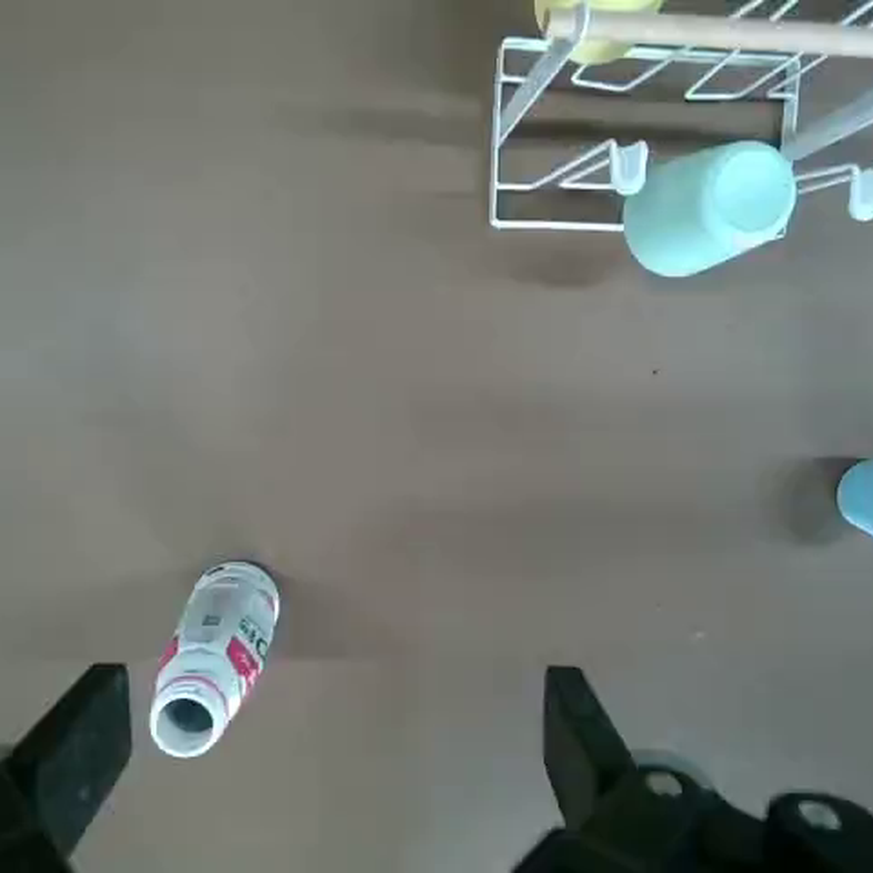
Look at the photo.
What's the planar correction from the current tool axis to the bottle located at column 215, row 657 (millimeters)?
left by 89 mm; down by 100 mm
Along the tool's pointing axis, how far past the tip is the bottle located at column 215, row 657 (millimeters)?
233 mm
